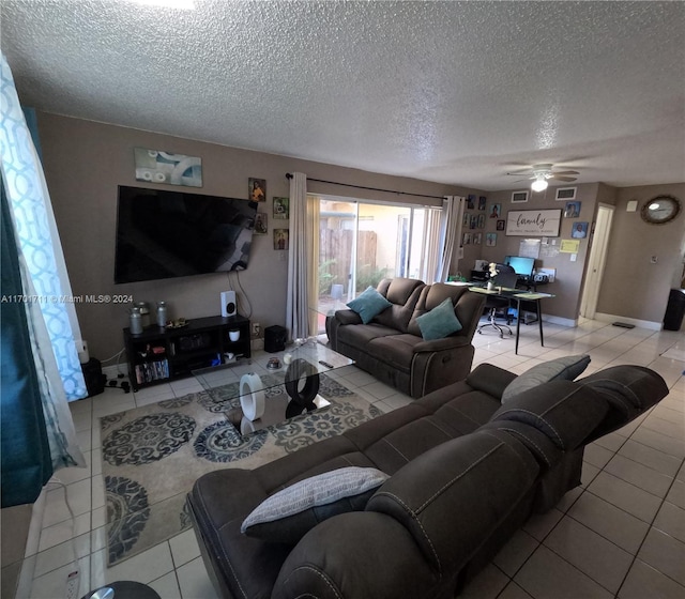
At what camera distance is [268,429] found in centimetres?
242

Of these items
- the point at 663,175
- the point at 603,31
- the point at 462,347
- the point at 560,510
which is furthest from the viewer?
the point at 663,175

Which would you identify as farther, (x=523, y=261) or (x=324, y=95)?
(x=523, y=261)

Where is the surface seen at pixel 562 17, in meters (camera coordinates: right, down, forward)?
(0.90, -1.16, 1.27)

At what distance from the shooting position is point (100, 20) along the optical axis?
1.38 meters

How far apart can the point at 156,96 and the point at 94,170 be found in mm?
1130

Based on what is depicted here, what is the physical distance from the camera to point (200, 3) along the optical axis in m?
1.26

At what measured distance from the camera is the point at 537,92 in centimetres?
193

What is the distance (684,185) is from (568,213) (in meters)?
1.53

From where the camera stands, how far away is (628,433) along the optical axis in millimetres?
2498

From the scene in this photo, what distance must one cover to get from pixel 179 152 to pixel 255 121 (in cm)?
106

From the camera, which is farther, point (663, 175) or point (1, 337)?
point (663, 175)

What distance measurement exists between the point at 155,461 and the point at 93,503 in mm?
360

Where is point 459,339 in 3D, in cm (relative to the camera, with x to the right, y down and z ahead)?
(114, 39, 301)

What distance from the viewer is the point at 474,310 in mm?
3102

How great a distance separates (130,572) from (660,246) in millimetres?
7487

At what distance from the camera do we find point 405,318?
3.64m

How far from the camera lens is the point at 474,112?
2.29 meters

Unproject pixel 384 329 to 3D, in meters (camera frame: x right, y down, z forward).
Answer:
(0.49, 0.35, 3.61)

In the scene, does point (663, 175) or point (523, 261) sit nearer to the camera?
point (663, 175)

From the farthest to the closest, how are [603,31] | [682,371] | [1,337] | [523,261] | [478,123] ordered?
1. [523,261]
2. [682,371]
3. [478,123]
4. [603,31]
5. [1,337]

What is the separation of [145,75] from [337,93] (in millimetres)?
1167

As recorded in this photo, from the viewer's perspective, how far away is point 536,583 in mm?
1386
